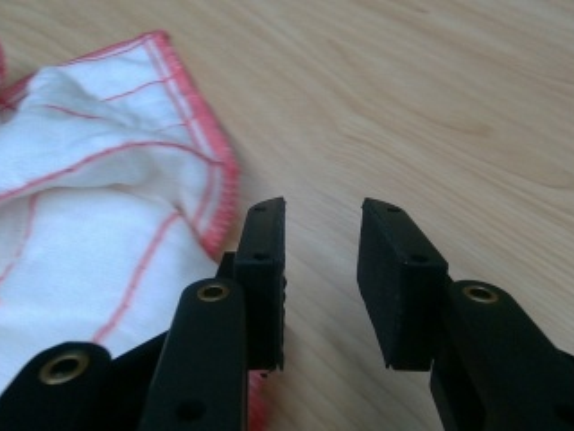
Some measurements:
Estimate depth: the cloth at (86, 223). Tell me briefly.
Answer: Roughly 14.3 centimetres from the viewpoint.
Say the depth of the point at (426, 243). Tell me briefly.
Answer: Roughly 7.8 centimetres.
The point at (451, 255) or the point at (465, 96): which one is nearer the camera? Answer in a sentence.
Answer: That would be the point at (451, 255).
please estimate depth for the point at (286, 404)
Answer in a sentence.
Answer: The point at (286, 404) sits about 12.5 centimetres away.
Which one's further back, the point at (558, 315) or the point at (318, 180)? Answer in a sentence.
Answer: The point at (318, 180) is the more distant one.
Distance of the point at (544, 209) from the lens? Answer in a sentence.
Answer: I'd estimate 15.8 centimetres.
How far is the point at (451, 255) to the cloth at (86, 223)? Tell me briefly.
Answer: Just about 13.7 centimetres.
